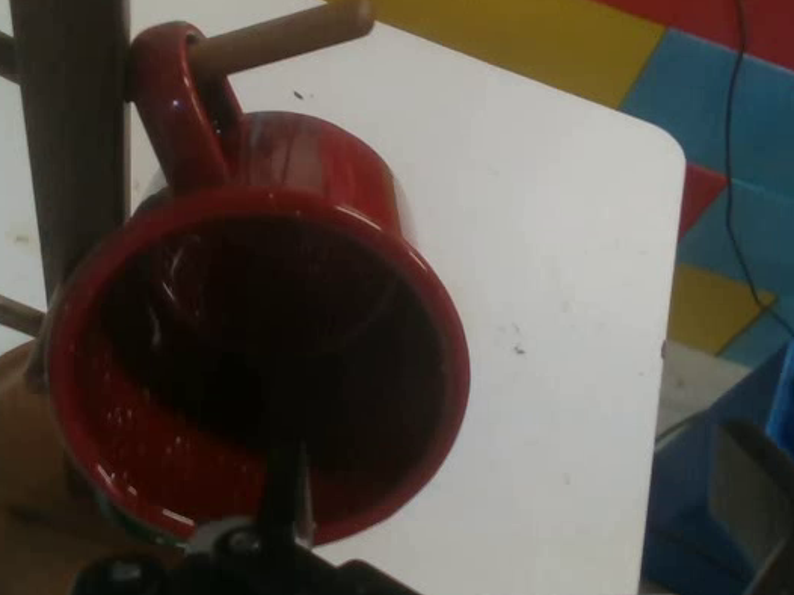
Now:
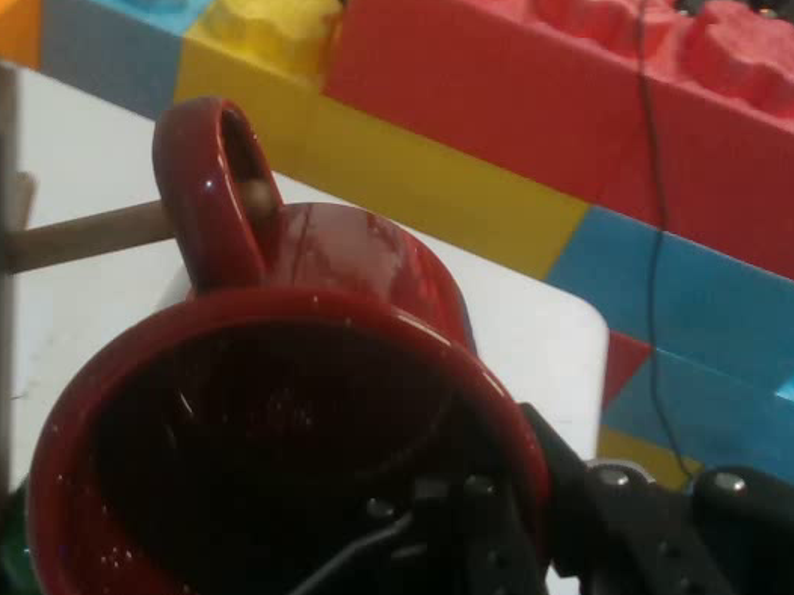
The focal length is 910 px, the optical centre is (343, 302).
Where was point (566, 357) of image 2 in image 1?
[644, 187]
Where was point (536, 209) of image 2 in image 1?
[609, 36]
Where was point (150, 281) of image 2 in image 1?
hidden
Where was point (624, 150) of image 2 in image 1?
out of view
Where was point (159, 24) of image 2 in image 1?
out of view
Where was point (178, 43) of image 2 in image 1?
out of view
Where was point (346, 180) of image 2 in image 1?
[408, 15]
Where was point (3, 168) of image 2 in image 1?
out of view
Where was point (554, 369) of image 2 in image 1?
[631, 199]
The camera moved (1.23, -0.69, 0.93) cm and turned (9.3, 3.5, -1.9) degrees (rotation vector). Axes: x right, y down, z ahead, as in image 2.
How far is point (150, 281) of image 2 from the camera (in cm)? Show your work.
Match in image 1: hidden, so can't triangulate
Depth ≈ 58.1 cm
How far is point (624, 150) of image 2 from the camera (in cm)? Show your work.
Match in image 1: out of view, so can't triangulate
Depth ≈ 94.1 cm
